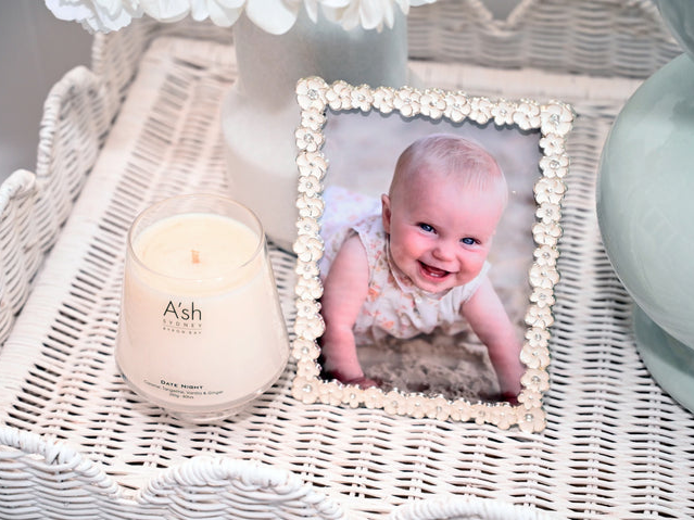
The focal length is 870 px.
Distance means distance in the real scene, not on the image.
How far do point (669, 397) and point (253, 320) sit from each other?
1.01 feet

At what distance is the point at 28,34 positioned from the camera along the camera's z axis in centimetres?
77

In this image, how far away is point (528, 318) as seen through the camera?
1.89 feet

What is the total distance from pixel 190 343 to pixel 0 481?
0.15m

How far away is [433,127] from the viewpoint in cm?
56

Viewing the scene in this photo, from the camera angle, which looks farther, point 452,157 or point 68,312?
point 68,312

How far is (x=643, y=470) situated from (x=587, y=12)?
453 millimetres

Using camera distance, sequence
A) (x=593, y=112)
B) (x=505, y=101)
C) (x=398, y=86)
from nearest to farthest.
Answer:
1. (x=505, y=101)
2. (x=398, y=86)
3. (x=593, y=112)

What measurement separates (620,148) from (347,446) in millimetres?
262

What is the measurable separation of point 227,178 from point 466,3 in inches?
11.6

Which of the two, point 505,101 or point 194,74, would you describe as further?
point 194,74

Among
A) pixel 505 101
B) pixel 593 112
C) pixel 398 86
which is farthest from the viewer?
pixel 593 112

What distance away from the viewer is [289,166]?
0.64 metres

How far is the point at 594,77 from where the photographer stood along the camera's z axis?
84 centimetres

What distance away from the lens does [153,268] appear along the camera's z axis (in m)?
0.53

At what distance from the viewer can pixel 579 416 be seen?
610 millimetres

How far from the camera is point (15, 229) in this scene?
0.65 meters

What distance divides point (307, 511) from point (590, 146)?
0.44 meters

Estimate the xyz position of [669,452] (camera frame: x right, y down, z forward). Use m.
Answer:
(0.22, 0.13, 0.59)

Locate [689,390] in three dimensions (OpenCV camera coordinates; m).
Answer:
(0.24, 0.09, 0.60)

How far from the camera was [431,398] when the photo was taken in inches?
23.3

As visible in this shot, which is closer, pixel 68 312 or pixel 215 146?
pixel 68 312

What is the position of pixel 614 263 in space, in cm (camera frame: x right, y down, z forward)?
(17, 0, 54)
